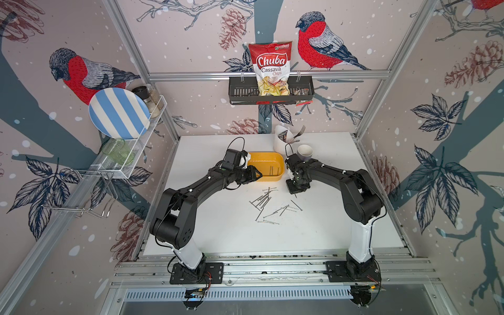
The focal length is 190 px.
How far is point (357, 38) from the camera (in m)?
0.856
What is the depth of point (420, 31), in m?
0.787
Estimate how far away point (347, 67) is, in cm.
95.8
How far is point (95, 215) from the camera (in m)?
0.596
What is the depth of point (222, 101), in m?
1.109
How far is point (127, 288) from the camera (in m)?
0.729
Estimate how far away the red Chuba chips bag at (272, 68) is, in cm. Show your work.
Actual size ≈ 16.4 cm
Opposite edges: (253, 68), (290, 68)
Apparent size = 290 - 253 = 37 px
Depth = focal length * actual size / apparent size = 190 * 16.4 / 37 = 84.2 cm
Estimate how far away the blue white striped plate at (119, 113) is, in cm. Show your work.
Actual size ≈ 19.3 cm
Opposite edges: (108, 135), (130, 91)
Apparent size = sqrt((130 - 108)^2 + (135 - 91)^2) = 49 px
Depth = focal length * actual size / apparent size = 190 * 19.3 / 49 = 74.8 cm
